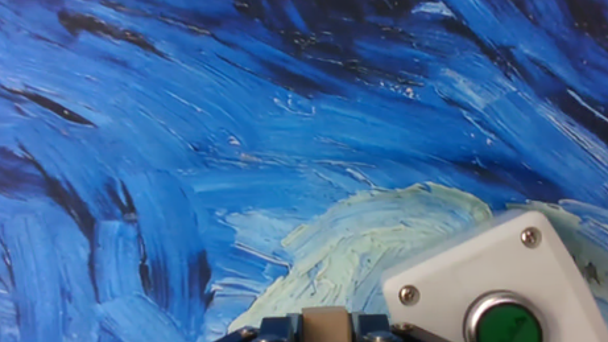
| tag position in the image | not in view |
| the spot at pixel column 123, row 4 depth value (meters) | 0.319 |
